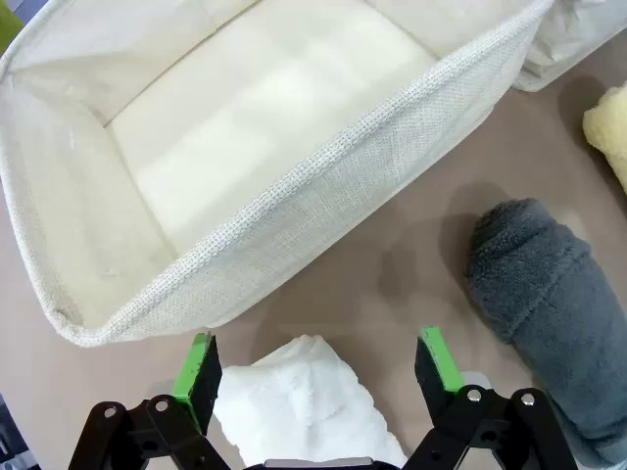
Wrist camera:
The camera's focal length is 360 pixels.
the white towel at (305, 405) distance from viewpoint ... 7 inches
viewer distance to the table at (392, 284) ... 9 inches
camera proximity the grey towel at (549, 295) vs the surface at (402, 219) ... the grey towel at (549, 295)
nearer the camera, the surface at (236, 77) or the yellow towel at (609, 128) ... the yellow towel at (609, 128)
